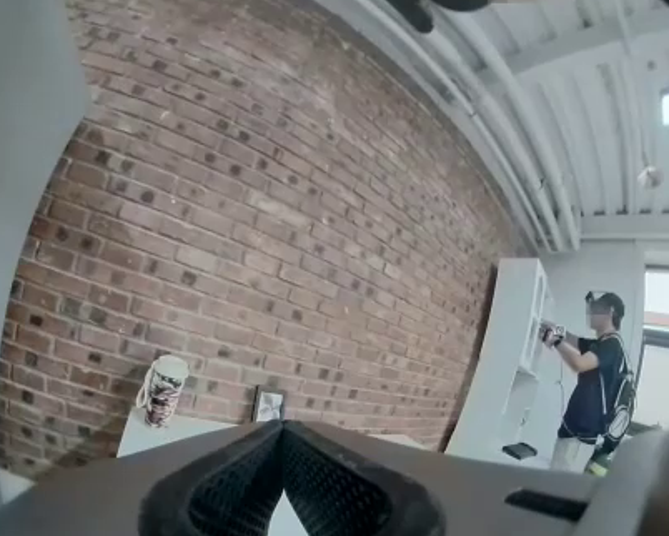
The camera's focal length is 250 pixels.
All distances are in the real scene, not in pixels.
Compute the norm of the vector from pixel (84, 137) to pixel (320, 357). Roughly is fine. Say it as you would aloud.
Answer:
ninety-eight centimetres
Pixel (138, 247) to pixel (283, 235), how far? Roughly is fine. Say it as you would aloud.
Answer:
forty-two centimetres
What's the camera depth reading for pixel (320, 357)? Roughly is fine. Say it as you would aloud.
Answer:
eighty-three centimetres
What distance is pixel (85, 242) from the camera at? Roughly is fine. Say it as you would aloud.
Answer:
forty-three centimetres
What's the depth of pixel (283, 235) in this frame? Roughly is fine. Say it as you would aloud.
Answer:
seventy-six centimetres
